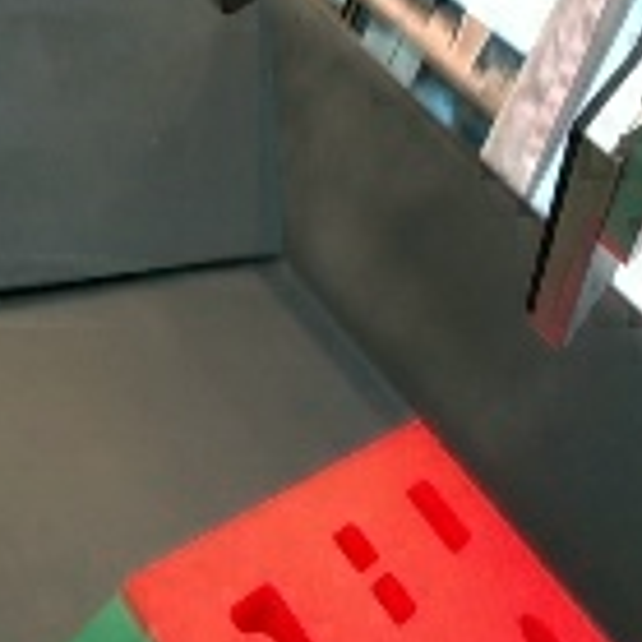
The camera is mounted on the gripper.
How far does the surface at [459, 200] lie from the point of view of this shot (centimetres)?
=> 55.1
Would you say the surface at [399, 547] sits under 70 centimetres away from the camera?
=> yes
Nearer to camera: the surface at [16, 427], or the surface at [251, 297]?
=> surface at [16, 427]
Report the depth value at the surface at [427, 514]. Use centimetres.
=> 41.1
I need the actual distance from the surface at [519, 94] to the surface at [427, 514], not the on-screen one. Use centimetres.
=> 29.7
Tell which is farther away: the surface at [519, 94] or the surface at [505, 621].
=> surface at [519, 94]
